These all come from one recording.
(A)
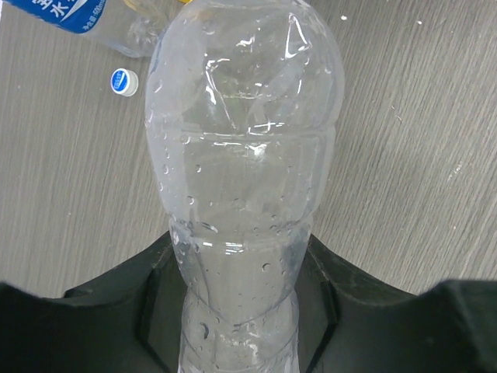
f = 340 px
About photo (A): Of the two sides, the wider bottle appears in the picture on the left.
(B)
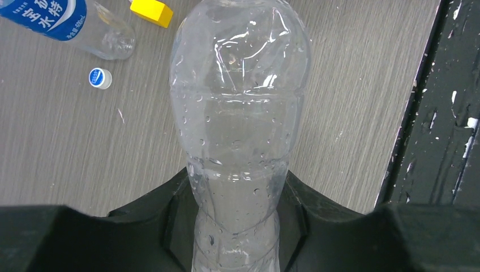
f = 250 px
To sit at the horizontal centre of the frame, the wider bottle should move right.
